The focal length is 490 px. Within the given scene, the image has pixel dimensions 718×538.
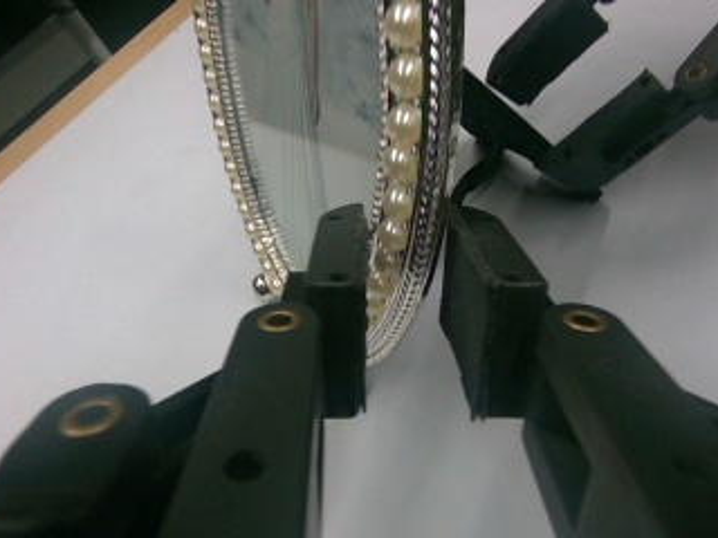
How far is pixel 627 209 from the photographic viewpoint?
0.587 feet

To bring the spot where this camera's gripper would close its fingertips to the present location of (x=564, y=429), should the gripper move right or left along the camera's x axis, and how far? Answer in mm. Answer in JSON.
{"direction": "right", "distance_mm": 21}

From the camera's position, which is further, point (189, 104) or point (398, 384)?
point (189, 104)

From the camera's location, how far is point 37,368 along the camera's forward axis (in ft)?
0.726

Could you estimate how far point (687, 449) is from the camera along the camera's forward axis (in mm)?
51

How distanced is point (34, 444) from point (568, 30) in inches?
7.54

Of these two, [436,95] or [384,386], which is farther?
[384,386]

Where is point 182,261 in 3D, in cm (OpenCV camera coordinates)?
(-8.4, -0.4, 23.6)

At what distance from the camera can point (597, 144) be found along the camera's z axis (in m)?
0.145

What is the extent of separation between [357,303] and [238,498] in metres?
0.039

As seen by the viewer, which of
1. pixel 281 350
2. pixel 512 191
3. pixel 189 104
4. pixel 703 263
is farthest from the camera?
pixel 189 104

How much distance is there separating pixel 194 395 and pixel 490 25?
0.285 meters

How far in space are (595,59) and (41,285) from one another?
1.001 ft

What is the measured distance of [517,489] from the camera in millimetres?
135

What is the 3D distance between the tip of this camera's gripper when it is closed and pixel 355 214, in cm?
1.2

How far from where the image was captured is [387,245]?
97mm

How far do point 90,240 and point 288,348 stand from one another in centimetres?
24.2

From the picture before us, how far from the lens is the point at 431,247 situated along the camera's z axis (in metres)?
0.098

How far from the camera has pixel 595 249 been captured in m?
0.173

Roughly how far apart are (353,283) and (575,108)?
188 millimetres

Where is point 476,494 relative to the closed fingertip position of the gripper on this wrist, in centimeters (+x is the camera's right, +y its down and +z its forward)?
(2.5, 6.9, 3.0)

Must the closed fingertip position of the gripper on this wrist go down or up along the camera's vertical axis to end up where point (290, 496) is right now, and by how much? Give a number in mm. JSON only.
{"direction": "down", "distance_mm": 27}

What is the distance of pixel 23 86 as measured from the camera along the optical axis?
1.540 meters

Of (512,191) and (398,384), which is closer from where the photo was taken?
(398,384)

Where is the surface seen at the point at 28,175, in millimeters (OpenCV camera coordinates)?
(-225, -64, 337)

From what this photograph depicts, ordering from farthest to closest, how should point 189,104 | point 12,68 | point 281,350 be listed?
point 12,68 → point 189,104 → point 281,350

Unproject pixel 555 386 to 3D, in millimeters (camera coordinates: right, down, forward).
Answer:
(28, 17, 67)
